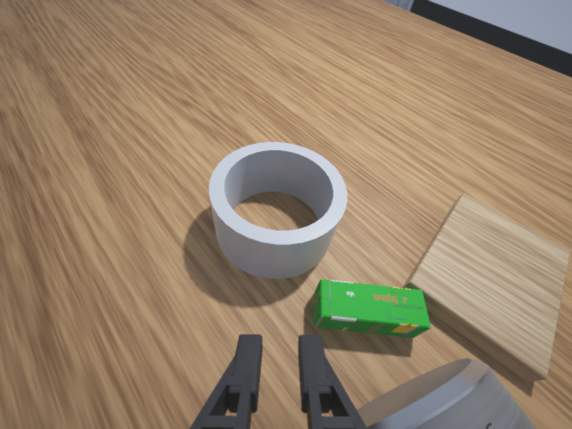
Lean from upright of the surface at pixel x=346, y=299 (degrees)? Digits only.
90

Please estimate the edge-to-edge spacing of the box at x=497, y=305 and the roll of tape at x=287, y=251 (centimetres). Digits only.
6.1

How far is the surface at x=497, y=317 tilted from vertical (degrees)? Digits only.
90

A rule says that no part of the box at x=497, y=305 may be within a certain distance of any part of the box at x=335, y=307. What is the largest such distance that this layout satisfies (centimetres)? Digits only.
0.6

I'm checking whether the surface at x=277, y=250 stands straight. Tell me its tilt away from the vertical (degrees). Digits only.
0

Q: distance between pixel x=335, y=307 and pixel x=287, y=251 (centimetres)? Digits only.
4.4

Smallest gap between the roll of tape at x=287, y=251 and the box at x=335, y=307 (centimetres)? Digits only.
1.6

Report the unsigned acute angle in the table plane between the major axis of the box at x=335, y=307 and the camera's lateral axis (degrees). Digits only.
4

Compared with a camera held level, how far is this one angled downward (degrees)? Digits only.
52

